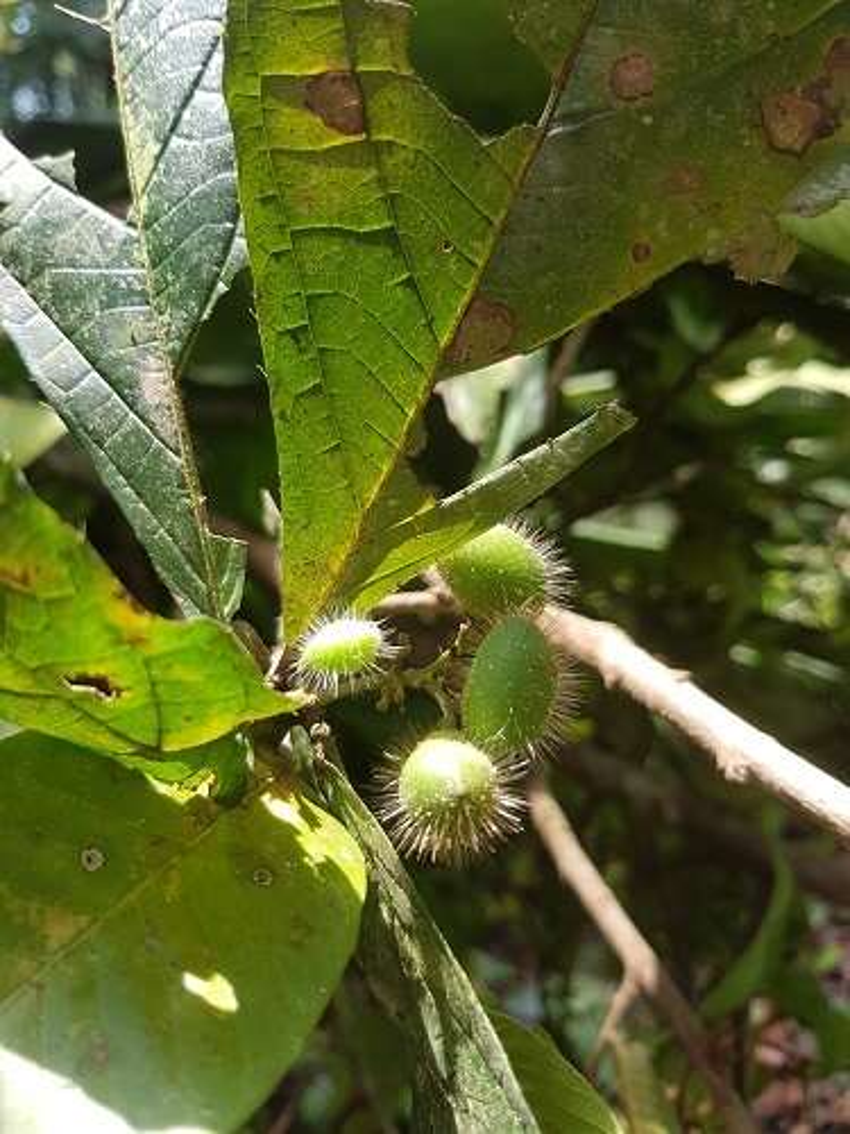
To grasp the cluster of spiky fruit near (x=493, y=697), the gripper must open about four centimetres.
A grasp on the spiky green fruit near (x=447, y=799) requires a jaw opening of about two centimetres.
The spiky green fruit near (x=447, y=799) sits thirty-five centimetres from the camera.
